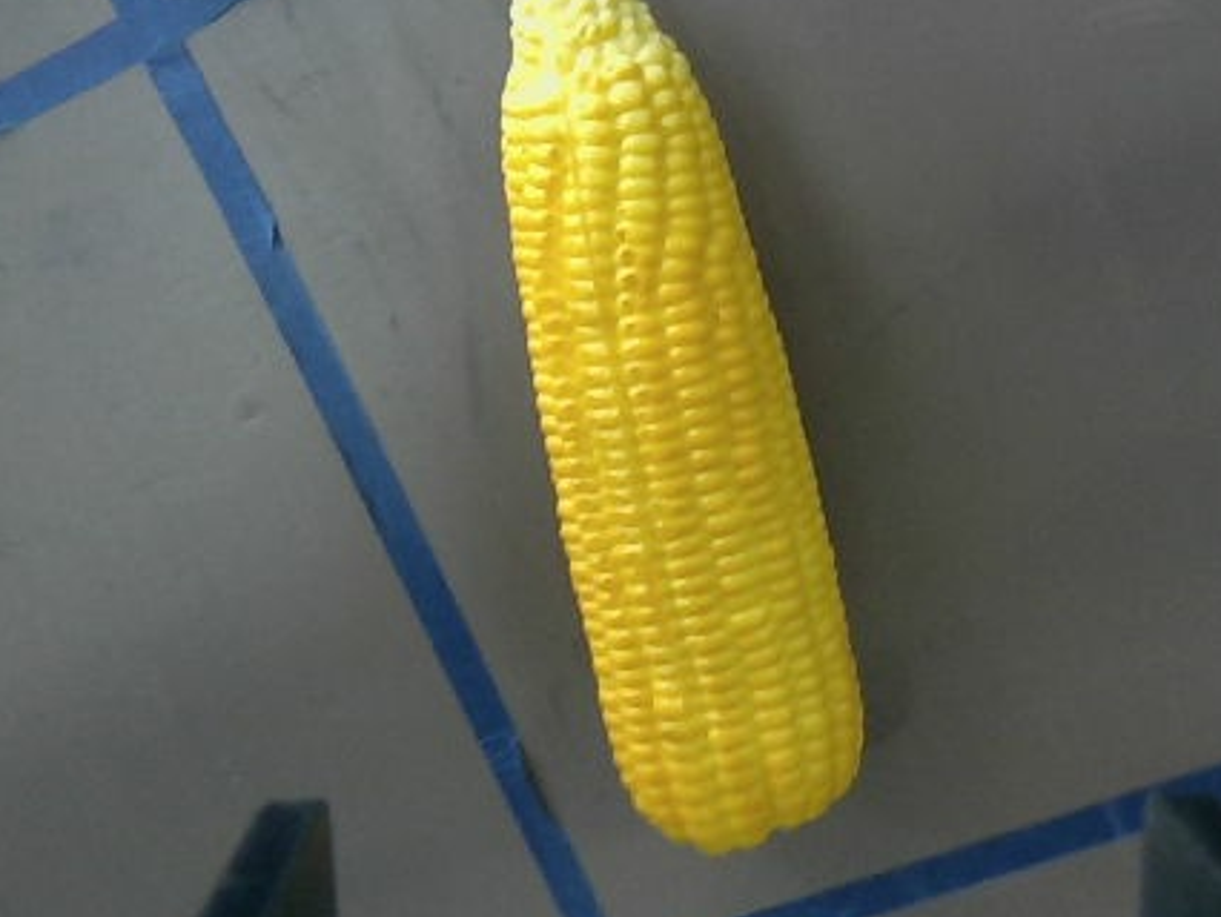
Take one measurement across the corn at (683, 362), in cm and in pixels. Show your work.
Real size ≈ 4.7 cm
Edge pixels: (536, 396), (779, 341)
Size in the image = √((779 − 536)² + (396 − 341)²) = 249 px
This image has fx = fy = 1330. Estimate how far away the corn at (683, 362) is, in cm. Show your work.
Depth = focal length × real size / size in the image = 1330 × 4.7 / 249 = 25.1 cm
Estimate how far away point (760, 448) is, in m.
0.242
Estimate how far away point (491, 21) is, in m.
0.272
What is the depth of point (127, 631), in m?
0.311
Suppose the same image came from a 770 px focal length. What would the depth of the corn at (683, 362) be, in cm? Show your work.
Depth = focal length × real size / size in the image = 770 × 4.7 / 249 = 14.5 cm
